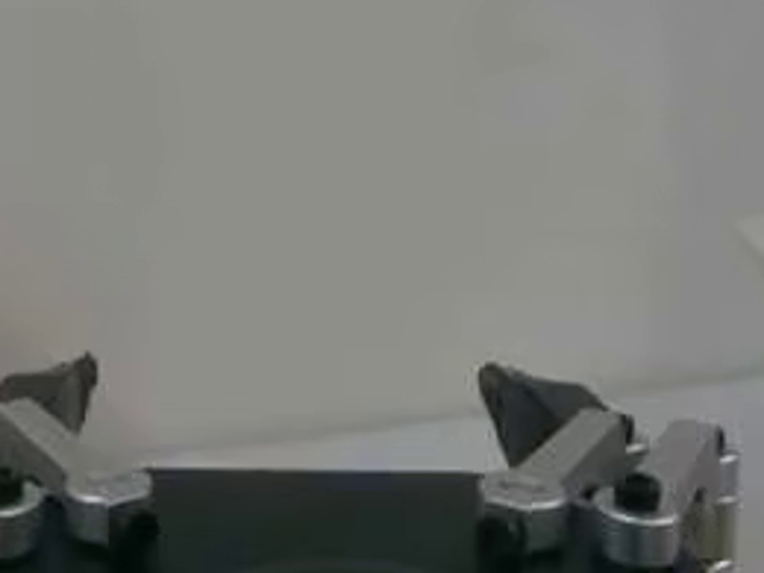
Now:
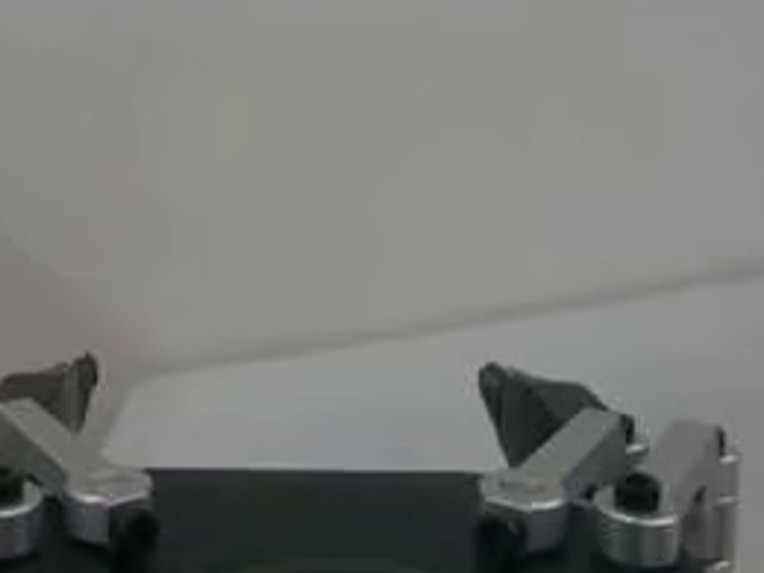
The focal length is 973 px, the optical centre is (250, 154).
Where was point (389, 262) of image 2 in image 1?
[376, 353]
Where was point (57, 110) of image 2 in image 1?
[56, 191]
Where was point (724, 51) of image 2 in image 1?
[703, 157]
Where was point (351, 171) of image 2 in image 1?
[341, 262]
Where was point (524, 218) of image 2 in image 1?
[509, 314]
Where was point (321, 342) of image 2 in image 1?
[307, 431]
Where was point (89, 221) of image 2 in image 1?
[81, 302]
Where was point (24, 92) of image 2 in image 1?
[25, 172]
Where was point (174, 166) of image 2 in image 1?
[168, 250]
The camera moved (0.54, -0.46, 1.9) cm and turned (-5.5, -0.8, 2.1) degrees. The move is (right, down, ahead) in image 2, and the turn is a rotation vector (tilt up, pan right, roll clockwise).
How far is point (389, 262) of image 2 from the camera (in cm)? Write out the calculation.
In image 1: (376, 353)
Lens distortion: small
With the camera's turn undone = (376, 353) rotated by (5.5, 0.8, -2.1) degrees = (393, 253)
Disparity in y = 253 − 262 = -9 px, too small to triangulate
Depth by eye ≈ 72.1 cm
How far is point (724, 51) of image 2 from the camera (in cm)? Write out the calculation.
In image 1: (703, 157)
Lens distortion: small
With the camera's turn undone = (703, 157) rotated by (5.5, 0.8, -2.1) degrees = (720, 46)
Disparity in y = 46 − 51 = -5 px, too small to triangulate
Depth by eye ≈ 65.6 cm
